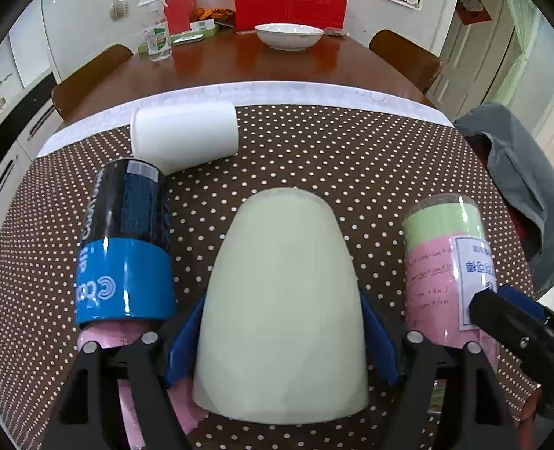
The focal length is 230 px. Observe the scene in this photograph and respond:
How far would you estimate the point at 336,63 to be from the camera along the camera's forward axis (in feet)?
1.268

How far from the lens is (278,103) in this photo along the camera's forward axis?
26.7 cm

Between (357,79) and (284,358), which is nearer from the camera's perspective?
(284,358)

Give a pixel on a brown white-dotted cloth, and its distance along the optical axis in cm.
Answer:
(352, 152), 22.4 cm

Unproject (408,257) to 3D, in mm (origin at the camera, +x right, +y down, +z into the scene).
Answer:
(89, 21, 134)

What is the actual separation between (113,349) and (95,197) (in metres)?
0.096

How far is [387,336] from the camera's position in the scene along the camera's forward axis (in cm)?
7.0

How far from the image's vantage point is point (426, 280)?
10.8cm

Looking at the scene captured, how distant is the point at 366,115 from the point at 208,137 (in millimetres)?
217

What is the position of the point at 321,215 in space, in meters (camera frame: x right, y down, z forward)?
(0.022, -0.005, 0.110)

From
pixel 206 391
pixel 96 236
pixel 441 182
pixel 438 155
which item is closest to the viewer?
pixel 206 391

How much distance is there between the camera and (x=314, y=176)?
20.1cm

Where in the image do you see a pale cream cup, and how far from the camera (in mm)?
(282, 310), 74 mm

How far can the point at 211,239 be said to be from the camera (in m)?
0.168

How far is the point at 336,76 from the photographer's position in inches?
13.33

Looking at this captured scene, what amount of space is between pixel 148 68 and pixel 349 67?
1.559 ft

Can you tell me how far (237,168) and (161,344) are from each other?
0.549 feet

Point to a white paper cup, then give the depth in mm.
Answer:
(185, 133), 157 mm

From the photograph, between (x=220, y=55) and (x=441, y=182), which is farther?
(x=220, y=55)

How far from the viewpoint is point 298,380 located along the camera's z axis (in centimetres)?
5.8

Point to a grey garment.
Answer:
[525,192]
